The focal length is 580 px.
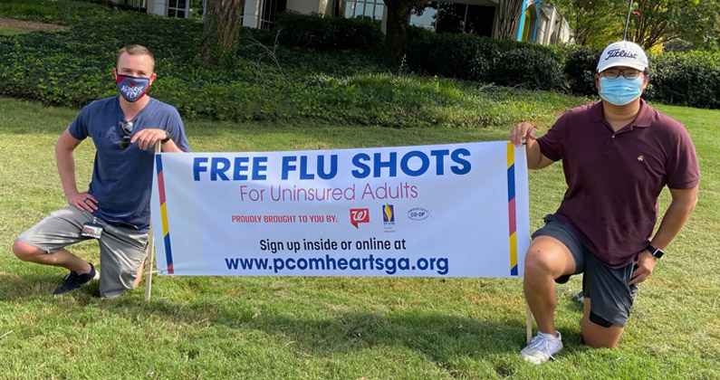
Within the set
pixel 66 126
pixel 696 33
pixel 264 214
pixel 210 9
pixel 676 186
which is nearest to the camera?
pixel 676 186

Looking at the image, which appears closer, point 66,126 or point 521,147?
point 521,147

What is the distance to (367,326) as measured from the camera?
11.8 ft

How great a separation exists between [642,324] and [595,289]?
0.73 m

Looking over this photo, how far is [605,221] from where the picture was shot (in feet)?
10.6

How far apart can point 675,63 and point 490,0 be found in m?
10.1

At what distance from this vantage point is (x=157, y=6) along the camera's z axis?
90.5 ft

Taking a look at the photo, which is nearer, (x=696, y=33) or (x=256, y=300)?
(x=256, y=300)

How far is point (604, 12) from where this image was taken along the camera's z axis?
96.1 feet

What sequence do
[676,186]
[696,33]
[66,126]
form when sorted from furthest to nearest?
[696,33] → [66,126] → [676,186]

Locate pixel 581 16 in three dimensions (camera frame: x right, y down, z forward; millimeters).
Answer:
(11688, -9136, 30750)

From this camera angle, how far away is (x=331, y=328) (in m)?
3.55

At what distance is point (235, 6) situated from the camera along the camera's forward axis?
12.8 metres

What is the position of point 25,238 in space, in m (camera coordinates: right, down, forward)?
(-2.04, 0.30, 3.56)

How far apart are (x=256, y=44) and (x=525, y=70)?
7.55 metres

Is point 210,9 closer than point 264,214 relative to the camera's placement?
No

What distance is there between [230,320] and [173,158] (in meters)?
1.08

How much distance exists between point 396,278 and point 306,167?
4.14 ft

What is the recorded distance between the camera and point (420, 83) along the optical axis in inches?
509

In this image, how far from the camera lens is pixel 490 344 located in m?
3.38

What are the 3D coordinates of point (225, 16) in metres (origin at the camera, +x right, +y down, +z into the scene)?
(-2.94, -3.80, 12.80)

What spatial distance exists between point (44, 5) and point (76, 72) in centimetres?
1512

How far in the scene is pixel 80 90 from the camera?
10453 millimetres
